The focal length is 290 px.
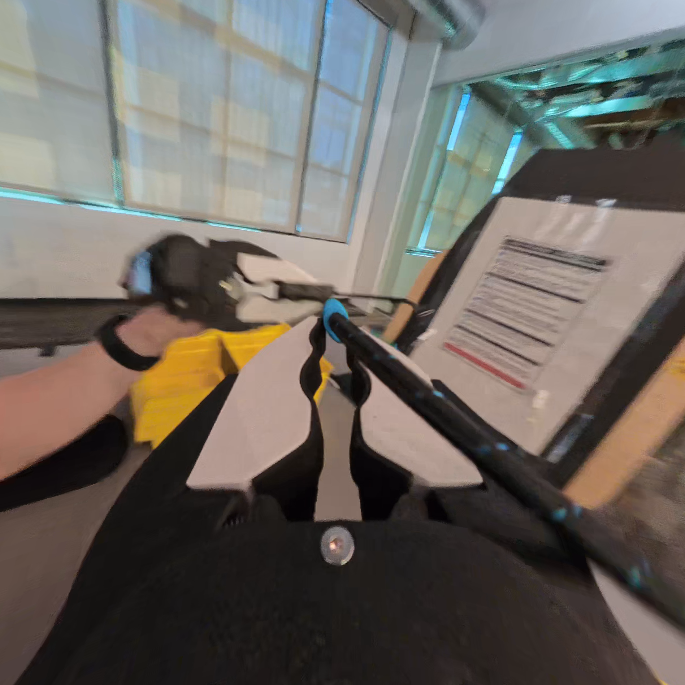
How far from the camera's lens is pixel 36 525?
30.1 centimetres

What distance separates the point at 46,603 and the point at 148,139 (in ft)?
9.416

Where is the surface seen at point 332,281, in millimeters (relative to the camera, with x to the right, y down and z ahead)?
(-129, -774, 3687)

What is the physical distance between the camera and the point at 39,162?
1.913 meters

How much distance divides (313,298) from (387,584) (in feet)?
0.879

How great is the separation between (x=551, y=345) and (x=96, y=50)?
3.032 meters

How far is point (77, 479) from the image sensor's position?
0.341 m

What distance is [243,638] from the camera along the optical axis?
40mm

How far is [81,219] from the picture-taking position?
2.103m

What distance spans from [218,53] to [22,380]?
302.2cm

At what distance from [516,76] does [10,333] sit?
4.851 meters

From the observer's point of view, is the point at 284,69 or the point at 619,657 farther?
the point at 284,69

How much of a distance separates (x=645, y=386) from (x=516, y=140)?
6.014 m

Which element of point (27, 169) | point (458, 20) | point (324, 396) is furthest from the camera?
point (458, 20)

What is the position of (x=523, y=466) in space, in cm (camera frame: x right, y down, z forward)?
(4.2, 2.9, 6.8)

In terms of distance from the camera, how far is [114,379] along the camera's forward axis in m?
0.302

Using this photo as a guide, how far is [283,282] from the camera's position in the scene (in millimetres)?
293

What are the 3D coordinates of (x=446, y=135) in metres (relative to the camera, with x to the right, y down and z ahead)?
(1.358, -2.715, 3.823)

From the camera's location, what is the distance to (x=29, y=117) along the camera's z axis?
1815mm

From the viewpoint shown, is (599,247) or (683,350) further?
(599,247)

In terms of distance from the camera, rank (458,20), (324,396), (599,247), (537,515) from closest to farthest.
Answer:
(537,515)
(599,247)
(324,396)
(458,20)

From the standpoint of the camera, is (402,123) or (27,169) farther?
(402,123)

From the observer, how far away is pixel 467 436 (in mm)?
75
